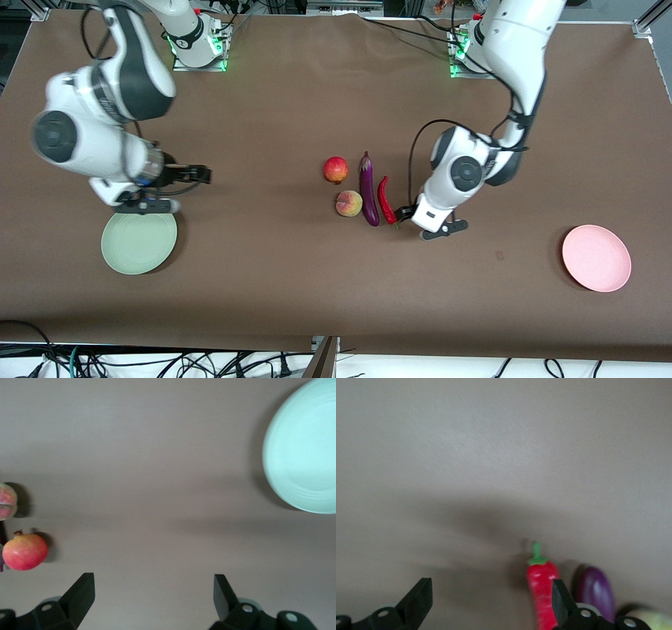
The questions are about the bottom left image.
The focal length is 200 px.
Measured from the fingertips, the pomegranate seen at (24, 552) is 381 mm away.
